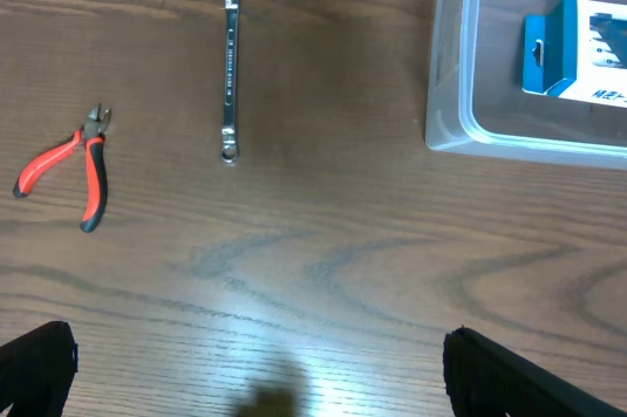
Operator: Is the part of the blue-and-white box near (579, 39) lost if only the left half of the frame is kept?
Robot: Yes
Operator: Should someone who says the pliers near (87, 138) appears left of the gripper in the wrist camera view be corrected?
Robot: No
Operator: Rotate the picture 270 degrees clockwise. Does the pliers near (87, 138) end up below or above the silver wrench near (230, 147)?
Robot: Below
